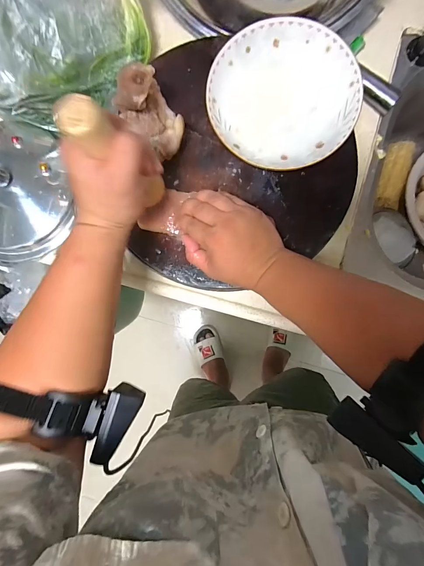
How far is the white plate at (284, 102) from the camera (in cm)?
40.8
